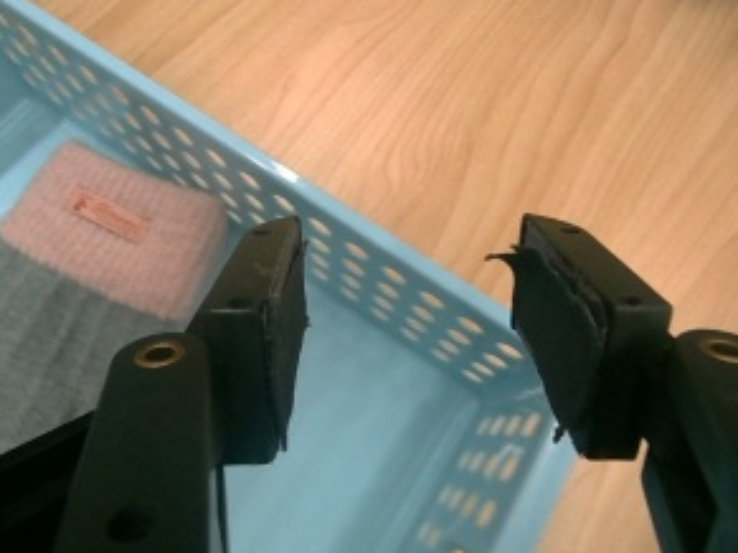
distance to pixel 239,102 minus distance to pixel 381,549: 6 centimeters
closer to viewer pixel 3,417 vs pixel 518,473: pixel 518,473
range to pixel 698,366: 7 centimeters
